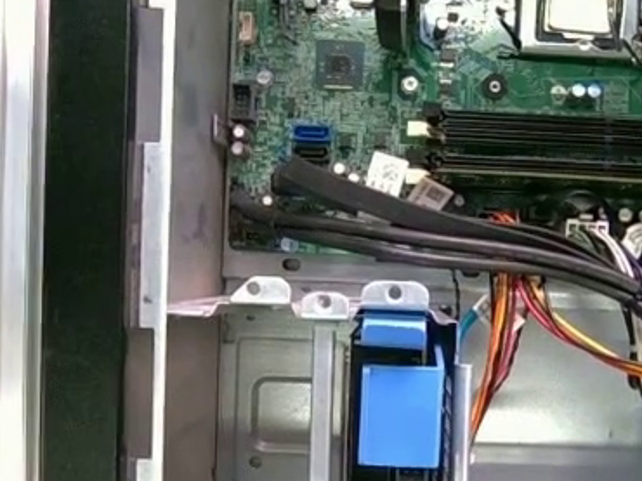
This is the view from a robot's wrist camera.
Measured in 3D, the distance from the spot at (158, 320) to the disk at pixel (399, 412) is six centimetres.
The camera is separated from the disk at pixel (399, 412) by seventeen centimetres.
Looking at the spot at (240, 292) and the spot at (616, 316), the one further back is the spot at (616, 316).
